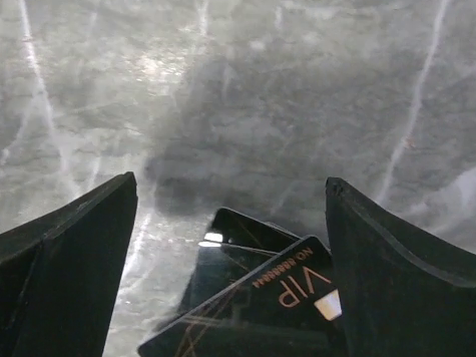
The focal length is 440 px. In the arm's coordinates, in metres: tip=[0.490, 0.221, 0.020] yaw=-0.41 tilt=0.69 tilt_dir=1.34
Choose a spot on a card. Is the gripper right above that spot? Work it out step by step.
Card: at (264, 329)
Spot straight below the gripper: (231, 178)
Error right in the picture ≈ 0.013 m
Error up in the picture ≈ -0.054 m
Picture right, in the arm's axes = (cos(yaw), sin(yaw)) = (cos(-0.41), sin(-0.41)) = (0.917, -0.399)
Picture up, in the arm's axes = (-sin(yaw), cos(yaw)) = (0.399, 0.917)
Move = error right × picture right + error up × picture up = 0.013 × (0.917, -0.399) + (-0.054) × (0.399, 0.917) = (-0.010, -0.055) m
Goal = tip + move = (0.490, 0.221) + (-0.010, -0.055) = (0.480, 0.166) m
Distance to move = √((-0.010)² + (-0.055)²) = 0.056 m
Lined up (within 0.02 m)? 0.056 ≥ 0.02, so no
